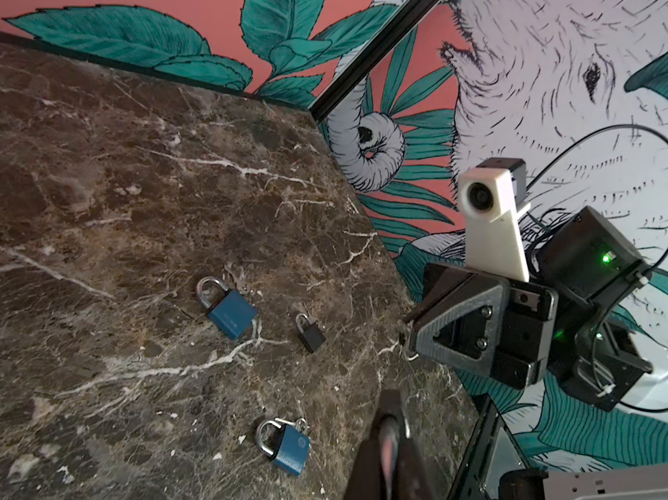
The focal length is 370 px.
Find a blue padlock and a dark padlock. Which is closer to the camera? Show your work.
Blue padlock: pixel (233, 312), depth ~ 41.5 cm
Dark padlock: pixel (310, 335), depth ~ 49.4 cm
Comparison: 41.5 < 49.4
Closer: blue padlock
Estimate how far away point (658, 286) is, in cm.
64.8
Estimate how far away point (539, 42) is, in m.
0.672
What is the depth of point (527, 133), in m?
0.704
